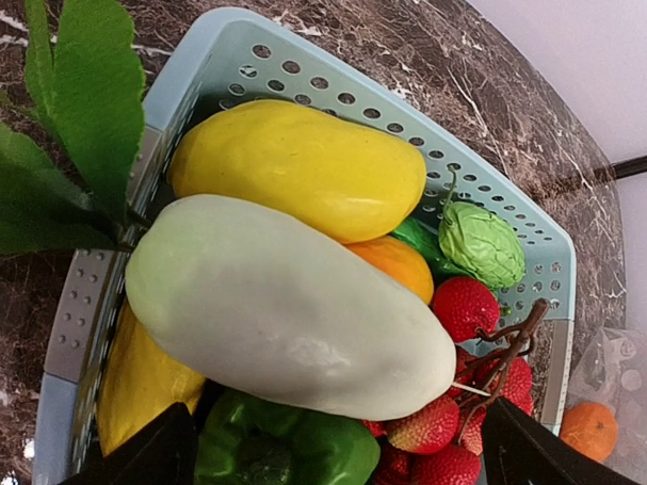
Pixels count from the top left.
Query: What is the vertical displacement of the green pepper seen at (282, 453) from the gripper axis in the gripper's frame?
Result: 3.5 centimetres down
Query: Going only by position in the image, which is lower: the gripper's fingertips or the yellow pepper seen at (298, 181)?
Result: the gripper's fingertips
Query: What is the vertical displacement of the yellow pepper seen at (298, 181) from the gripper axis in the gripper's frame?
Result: 4.7 centimetres up
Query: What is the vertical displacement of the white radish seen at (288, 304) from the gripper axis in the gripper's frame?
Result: 3.4 centimetres up
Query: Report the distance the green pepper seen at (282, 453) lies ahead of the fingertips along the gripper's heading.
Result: 1.0 centimetres
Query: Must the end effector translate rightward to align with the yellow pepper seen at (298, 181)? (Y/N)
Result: N
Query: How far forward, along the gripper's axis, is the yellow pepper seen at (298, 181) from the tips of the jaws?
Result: 7.3 centimetres
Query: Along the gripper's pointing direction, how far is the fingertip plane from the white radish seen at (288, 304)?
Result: 1.1 centimetres
